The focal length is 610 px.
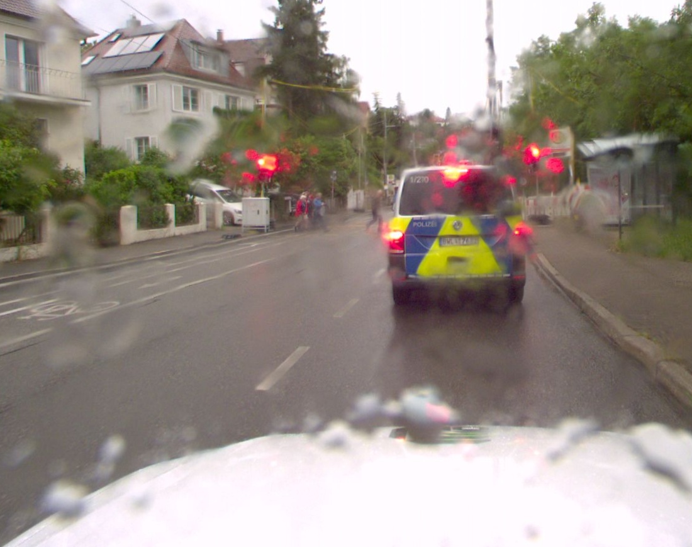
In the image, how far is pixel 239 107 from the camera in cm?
4219

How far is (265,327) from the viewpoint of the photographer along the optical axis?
7547 mm

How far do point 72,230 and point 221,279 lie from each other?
12927 millimetres

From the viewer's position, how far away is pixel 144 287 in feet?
35.6

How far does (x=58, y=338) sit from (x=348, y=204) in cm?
4132

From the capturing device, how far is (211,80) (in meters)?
39.0

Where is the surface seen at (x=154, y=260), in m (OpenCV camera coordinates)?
(-4.56, -0.40, 15.86)

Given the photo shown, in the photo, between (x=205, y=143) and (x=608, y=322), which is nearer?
(x=608, y=322)

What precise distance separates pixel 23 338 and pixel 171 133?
103 ft

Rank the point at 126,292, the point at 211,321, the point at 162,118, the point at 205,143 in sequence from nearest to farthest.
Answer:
1. the point at 211,321
2. the point at 126,292
3. the point at 205,143
4. the point at 162,118

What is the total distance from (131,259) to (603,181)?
46.1 feet

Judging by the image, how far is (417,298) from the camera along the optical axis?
797cm

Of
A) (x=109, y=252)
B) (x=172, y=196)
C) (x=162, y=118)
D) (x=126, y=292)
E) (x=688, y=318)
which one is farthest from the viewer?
(x=162, y=118)

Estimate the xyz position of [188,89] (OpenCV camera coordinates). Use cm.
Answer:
(-942, -1119, 3792)

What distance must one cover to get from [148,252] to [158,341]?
439 inches

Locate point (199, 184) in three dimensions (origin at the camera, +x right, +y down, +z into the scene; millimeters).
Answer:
(-6679, -4246, 29534)

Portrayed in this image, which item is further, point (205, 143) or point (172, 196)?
point (205, 143)

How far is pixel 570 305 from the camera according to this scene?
7.99 metres

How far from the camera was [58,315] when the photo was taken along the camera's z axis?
8.63 metres

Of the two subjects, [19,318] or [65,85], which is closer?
[19,318]

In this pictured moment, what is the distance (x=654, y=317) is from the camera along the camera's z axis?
6.34m

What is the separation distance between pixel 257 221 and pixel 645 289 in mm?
18263

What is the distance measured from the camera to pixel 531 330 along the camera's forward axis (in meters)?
6.83
